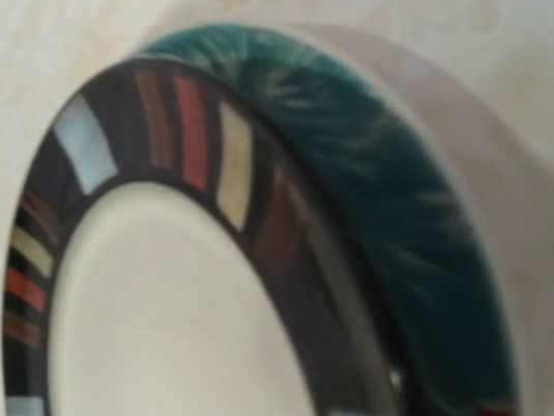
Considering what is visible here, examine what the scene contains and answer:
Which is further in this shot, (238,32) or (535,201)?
(238,32)

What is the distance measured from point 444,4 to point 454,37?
0.01 metres

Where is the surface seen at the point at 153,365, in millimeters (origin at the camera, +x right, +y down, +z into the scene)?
(-41, 52, 169)

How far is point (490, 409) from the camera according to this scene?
100 millimetres

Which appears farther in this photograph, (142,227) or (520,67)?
(142,227)

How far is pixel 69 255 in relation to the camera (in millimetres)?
195

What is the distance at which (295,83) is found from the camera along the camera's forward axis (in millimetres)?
134

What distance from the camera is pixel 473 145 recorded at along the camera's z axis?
127mm

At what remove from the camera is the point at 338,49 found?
15.2 cm

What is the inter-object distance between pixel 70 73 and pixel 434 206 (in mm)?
207

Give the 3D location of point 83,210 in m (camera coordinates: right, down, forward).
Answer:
(-0.069, 0.001, 0.183)

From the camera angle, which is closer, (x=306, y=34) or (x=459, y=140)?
(x=459, y=140)

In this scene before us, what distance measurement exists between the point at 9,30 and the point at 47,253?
0.604 feet

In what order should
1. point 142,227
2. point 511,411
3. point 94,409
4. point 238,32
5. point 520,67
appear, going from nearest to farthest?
point 511,411 < point 520,67 < point 238,32 < point 142,227 < point 94,409

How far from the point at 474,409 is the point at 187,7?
6.65 inches

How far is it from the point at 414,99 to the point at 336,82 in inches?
0.99

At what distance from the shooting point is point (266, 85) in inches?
5.57

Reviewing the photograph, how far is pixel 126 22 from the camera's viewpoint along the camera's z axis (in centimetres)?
22.1

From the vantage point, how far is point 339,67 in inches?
4.88

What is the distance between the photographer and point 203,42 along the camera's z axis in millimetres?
153

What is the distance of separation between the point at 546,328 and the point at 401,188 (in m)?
0.05

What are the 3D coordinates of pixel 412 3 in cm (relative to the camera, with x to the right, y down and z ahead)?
(3.7, -5.6, 13.7)

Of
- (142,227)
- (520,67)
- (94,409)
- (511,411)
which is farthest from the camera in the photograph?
(94,409)
